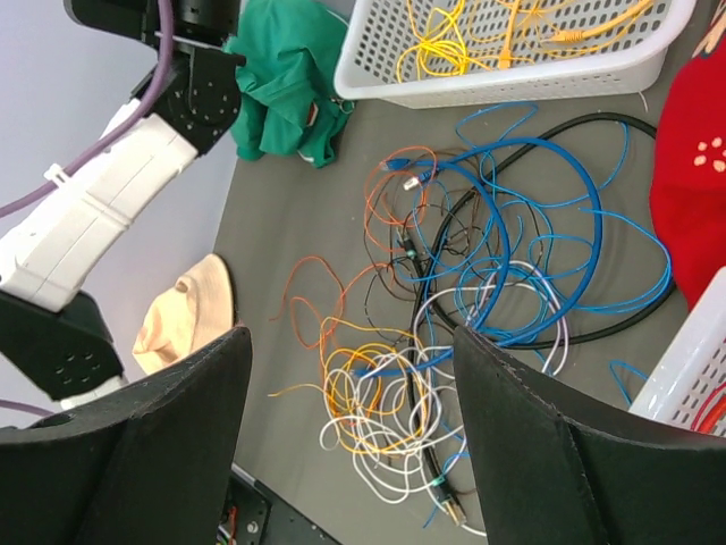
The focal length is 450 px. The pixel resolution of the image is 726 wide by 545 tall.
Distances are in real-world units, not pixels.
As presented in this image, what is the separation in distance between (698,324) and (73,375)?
0.458 metres

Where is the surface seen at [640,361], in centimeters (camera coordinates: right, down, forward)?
(21.8, 6.7, 34.5)

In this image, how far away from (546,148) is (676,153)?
0.137 metres

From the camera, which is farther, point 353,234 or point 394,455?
point 353,234

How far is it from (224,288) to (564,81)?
1.899ft

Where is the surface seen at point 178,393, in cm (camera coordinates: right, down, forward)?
(-3.7, 2.3, 8.9)

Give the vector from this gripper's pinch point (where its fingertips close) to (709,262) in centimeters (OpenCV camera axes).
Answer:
(24.6, -2.9, 15.8)

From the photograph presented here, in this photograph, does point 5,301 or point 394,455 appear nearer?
point 5,301

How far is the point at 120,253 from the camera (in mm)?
784

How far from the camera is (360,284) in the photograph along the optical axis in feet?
1.844

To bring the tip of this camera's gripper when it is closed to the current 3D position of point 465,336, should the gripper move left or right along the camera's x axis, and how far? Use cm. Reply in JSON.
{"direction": "right", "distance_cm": 3.5}

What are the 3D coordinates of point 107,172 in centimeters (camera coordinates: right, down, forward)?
(-19.9, -8.1, 34.3)

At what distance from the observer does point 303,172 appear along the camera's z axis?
2.281 feet

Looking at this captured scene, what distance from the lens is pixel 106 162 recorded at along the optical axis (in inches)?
13.45

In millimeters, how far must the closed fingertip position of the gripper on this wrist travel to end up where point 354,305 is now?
412

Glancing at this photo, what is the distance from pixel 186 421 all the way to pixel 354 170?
555mm

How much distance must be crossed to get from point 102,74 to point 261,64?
1.060 ft

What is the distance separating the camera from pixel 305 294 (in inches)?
24.69

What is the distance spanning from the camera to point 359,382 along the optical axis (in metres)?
0.523

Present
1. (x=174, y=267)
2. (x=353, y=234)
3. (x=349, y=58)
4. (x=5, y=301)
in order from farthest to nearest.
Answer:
1. (x=174, y=267)
2. (x=353, y=234)
3. (x=349, y=58)
4. (x=5, y=301)

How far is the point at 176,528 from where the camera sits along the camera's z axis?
0.284 feet

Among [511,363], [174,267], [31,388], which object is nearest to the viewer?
[511,363]

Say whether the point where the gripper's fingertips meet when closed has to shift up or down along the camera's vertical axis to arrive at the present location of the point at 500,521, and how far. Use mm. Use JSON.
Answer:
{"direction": "down", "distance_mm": 35}

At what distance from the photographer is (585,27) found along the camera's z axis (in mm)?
432

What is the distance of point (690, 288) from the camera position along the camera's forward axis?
1.025 ft

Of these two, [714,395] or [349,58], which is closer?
[714,395]

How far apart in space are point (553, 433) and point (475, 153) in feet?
1.480
